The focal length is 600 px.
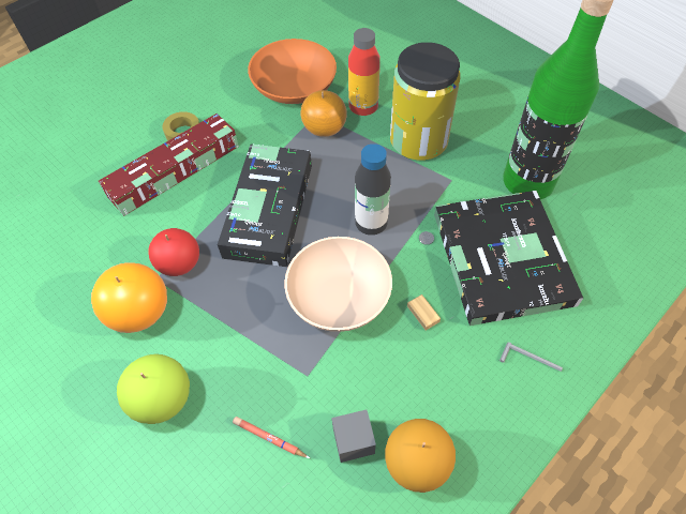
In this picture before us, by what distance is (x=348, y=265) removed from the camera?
0.775m

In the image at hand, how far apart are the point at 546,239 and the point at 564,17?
407 millimetres

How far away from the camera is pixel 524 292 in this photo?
2.398 feet

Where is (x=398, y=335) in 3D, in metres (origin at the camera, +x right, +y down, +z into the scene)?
(0.068, 0.097, 0.731)

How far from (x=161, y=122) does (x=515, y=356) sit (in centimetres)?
62.2

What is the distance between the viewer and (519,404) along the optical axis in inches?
26.84

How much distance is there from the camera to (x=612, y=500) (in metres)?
1.463

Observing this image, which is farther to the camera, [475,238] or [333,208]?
[333,208]

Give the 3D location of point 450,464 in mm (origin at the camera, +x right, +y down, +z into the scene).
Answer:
(109, 209, 598)

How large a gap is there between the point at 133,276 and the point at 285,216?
202 mm

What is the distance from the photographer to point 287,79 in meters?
0.969

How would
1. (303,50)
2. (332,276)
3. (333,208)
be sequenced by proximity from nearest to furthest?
(332,276)
(333,208)
(303,50)

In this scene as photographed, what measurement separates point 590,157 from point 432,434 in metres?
0.511

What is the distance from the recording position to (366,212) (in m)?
0.769

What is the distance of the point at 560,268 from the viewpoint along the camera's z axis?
0.749 m

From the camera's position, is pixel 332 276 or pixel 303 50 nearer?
pixel 332 276

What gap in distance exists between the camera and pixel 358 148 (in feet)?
2.930

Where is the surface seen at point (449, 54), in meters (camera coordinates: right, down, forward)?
(0.141, -0.268, 0.781)

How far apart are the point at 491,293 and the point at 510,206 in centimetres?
14.2

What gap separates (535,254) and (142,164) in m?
0.543

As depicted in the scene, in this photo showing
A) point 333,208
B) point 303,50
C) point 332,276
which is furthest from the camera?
point 303,50

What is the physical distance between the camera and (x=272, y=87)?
37.78 inches
